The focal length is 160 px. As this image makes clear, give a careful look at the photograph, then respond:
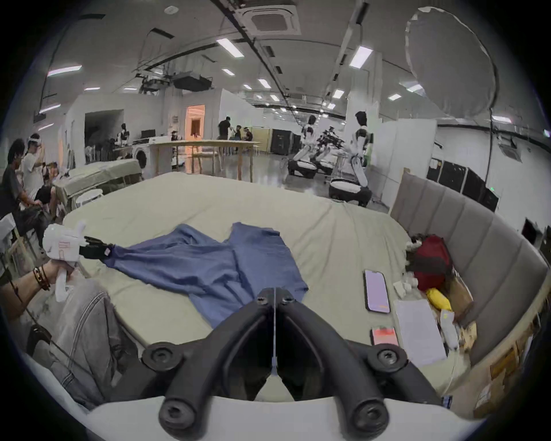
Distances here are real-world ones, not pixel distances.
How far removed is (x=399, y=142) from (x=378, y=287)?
3.14 meters

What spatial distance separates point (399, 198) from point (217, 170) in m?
3.48

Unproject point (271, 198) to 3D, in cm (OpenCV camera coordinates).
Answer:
(-2.2, -13.4, 97.8)

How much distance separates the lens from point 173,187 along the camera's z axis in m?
0.97

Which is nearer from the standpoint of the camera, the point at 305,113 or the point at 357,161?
the point at 357,161

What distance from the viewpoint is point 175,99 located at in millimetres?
5213

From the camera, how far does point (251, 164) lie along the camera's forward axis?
8.491ft

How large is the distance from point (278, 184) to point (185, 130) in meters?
6.48

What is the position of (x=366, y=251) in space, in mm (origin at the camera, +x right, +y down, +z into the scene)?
(364, 123, 584)

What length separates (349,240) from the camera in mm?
646

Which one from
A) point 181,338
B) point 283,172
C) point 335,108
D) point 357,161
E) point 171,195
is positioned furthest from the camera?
point 335,108

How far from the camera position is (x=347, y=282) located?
43.3 cm

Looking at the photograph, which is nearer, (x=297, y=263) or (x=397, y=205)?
(x=297, y=263)

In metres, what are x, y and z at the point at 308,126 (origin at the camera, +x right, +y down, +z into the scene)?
(0.758, -2.207, 3.348)

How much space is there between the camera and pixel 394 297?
0.37 meters

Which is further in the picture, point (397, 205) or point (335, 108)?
point (335, 108)

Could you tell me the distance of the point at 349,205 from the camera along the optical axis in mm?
1084

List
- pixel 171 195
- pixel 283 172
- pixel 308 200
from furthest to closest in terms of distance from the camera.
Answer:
pixel 283 172 > pixel 308 200 > pixel 171 195

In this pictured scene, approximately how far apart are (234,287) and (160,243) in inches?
12.08

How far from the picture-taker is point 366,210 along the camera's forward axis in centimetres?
102.7

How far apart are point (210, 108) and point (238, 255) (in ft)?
25.38

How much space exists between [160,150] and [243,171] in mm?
2024

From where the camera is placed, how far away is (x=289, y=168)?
12.479 feet
